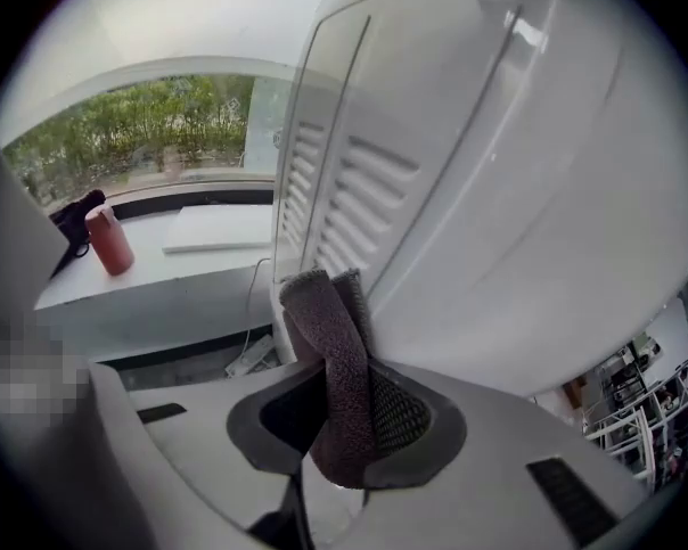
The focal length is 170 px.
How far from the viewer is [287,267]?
0.213 meters

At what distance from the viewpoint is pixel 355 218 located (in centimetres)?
9.7

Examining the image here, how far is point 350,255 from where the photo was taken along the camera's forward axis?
0.117 meters

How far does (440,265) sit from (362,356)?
65 millimetres

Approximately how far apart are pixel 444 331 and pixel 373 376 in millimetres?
47

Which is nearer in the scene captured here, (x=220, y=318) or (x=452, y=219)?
(x=452, y=219)

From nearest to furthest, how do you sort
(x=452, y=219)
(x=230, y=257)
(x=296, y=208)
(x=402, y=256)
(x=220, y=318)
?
(x=452, y=219) → (x=402, y=256) → (x=296, y=208) → (x=230, y=257) → (x=220, y=318)

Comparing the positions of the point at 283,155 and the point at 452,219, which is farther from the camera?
the point at 283,155

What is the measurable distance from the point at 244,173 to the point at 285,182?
55.4 centimetres

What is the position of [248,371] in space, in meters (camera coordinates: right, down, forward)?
(-0.326, 0.328, 0.500)

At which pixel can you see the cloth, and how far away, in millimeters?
(325,320), 96 millimeters

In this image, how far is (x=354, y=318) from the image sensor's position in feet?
0.342

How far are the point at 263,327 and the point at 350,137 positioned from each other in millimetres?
634

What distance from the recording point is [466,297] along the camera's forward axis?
0.059 metres

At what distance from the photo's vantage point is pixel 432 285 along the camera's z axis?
0.229 feet

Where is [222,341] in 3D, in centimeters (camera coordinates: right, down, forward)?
(-41.0, 22.0, 49.3)

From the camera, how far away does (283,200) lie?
0.182 meters

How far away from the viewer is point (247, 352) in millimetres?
540
